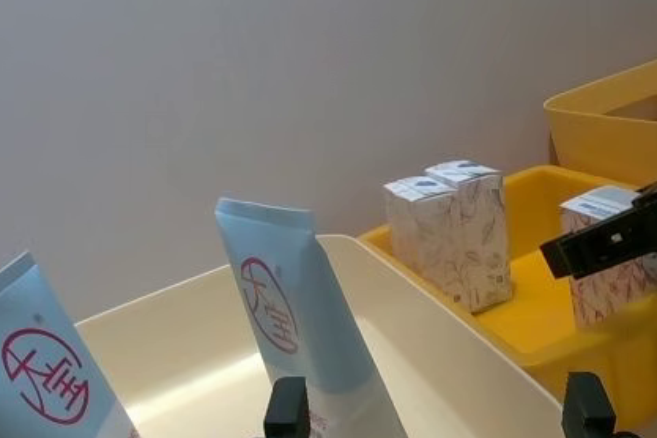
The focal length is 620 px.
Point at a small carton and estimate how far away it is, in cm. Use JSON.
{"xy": [482, 241], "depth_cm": 43.9}
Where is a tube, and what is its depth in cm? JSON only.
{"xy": [5, 363], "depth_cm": 20.3}
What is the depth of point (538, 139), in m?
0.539
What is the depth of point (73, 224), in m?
0.422
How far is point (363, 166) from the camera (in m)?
0.488
